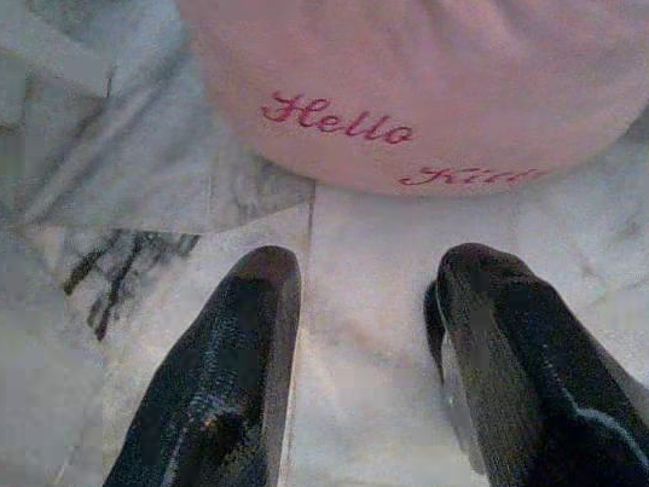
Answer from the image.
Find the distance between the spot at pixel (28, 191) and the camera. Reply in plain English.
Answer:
In this image, the depth of the spot at pixel (28, 191) is roughly 71.3 centimeters.
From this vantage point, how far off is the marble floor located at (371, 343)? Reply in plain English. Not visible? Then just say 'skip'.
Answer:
The marble floor located at (371, 343) lies at roughly 63.3 centimeters from the camera.
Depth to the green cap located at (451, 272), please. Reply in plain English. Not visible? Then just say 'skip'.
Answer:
skip
